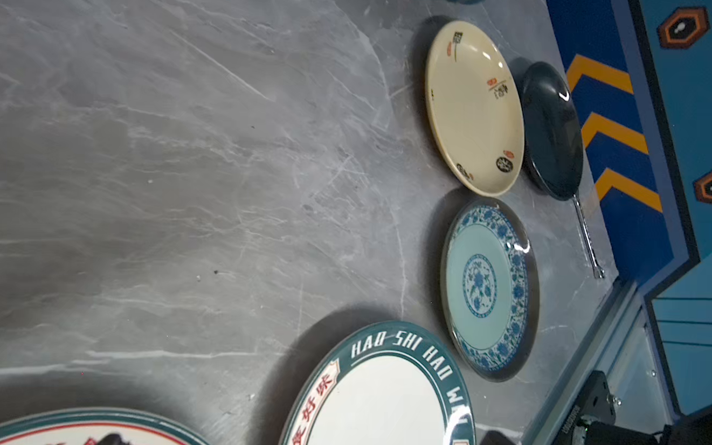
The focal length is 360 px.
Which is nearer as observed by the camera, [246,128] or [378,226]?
[246,128]

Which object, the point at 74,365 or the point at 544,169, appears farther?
the point at 544,169

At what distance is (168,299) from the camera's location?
0.171 metres

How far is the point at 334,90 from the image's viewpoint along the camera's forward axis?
10.52 inches

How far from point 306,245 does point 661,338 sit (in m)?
0.683

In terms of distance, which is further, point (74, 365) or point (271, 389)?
point (271, 389)

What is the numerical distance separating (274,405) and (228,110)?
6.51 inches

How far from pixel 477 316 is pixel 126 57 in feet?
1.061

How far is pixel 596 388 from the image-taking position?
18.88 inches

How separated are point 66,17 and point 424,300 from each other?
0.931ft

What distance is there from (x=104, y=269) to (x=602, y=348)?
1.954 ft

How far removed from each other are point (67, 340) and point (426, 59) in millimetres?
336

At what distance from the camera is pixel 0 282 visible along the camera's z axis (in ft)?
0.421

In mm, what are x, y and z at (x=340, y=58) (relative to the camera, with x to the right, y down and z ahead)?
(-14, -112, 275)

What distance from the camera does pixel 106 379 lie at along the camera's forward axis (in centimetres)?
14.8

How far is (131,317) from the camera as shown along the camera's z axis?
0.159m

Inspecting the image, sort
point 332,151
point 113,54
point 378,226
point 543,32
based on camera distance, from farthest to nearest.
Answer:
point 543,32 > point 378,226 > point 332,151 > point 113,54

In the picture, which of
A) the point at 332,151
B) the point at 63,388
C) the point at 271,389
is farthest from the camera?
the point at 332,151

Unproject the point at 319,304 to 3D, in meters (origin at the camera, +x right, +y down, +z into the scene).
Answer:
(-0.025, 0.051, 0.234)

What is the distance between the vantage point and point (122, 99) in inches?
6.70

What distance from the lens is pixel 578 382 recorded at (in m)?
0.466

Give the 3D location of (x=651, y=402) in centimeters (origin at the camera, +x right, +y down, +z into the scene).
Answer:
(45.4, 26.6, 62.2)

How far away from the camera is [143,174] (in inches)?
6.76
